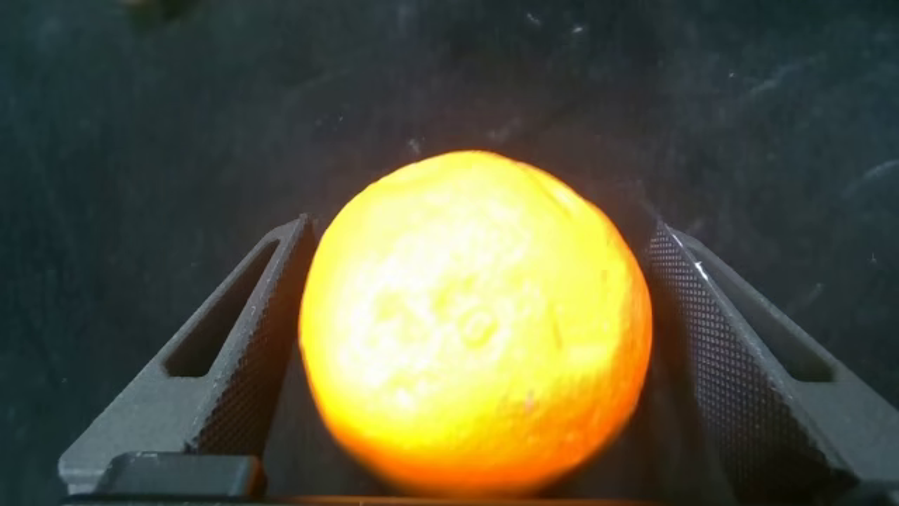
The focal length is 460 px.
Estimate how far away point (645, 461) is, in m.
0.123
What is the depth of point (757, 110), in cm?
14.3
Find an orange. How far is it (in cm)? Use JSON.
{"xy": [475, 322], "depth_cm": 7.0}
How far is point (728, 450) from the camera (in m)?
0.085
